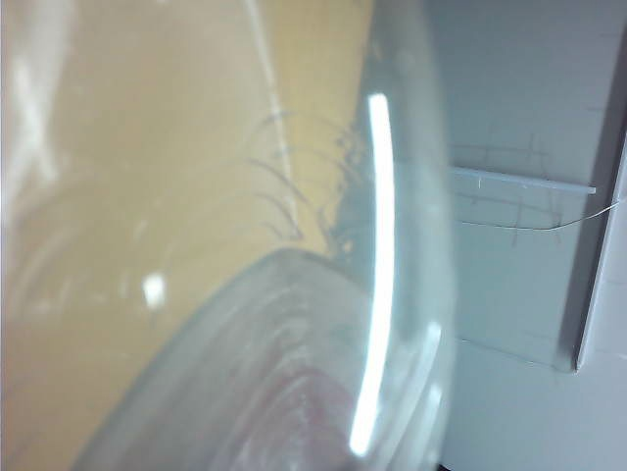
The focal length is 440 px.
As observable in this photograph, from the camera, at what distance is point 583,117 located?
5.331ft

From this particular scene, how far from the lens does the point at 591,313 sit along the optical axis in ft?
5.339

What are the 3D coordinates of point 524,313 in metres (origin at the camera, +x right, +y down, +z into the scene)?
(0.774, 0.299, 1.686)

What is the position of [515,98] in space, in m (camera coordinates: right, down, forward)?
(0.736, -0.506, 1.676)

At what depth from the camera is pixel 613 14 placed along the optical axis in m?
1.573

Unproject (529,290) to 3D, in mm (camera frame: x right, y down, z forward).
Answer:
(790, 213, 1681)

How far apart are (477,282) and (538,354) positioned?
0.343 meters

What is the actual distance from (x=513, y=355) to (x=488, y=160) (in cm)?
74.8

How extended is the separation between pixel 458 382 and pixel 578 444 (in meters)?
0.478

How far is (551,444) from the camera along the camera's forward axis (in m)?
1.679

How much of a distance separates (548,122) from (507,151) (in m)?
0.170

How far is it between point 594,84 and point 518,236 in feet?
1.971

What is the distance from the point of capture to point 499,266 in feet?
5.588

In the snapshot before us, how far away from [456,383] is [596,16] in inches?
56.72

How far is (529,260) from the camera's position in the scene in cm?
168.1

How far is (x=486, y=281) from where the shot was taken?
171.3 centimetres

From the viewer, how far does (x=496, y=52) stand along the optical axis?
5.519 ft

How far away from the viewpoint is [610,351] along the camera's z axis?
1.630 m
